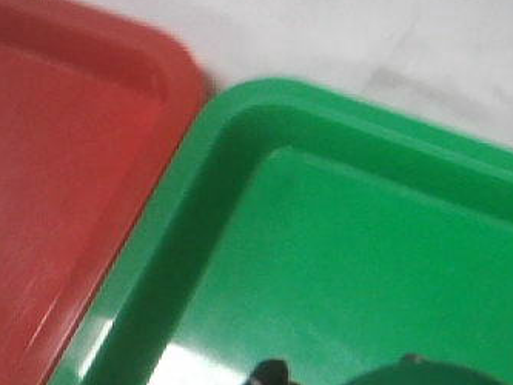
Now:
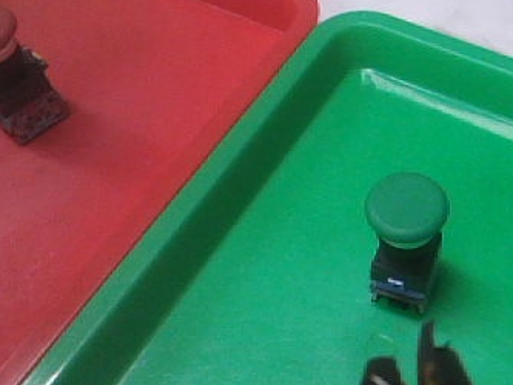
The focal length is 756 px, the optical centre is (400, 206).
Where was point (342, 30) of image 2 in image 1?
[242, 110]
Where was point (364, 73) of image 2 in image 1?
[284, 153]
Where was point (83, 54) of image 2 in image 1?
out of view
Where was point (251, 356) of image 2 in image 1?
out of view
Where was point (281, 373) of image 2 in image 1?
out of view
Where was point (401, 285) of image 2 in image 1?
out of view
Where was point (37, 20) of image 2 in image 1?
out of view
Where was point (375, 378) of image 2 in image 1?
on the gripper
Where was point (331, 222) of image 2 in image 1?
out of view
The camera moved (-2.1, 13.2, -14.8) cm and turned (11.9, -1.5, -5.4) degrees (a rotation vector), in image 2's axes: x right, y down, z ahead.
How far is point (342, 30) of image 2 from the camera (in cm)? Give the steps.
Same point in image 1: (242, 110)
Lens distortion: small
Corrected for the turn = (242, 110) rotated by (-11.9, 1.5, 5.4) degrees = (266, 254)
Parallax in y = 254 − 30 = 224 px
Pixels from centre = 254 − 206 = 48 px
Depth = (focal length × move down − pixels from centre × move ahead) / parallax = (756 × 13.2 − 48 × (-14.8)) / 224 = (9979.2 − (-710.4)) / 224 = 10689.6 / 224 = 47.7 cm
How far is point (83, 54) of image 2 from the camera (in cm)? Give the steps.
Same point in image 1: out of view, so can't triangulate
Estimated depth ≈ 49.3 cm
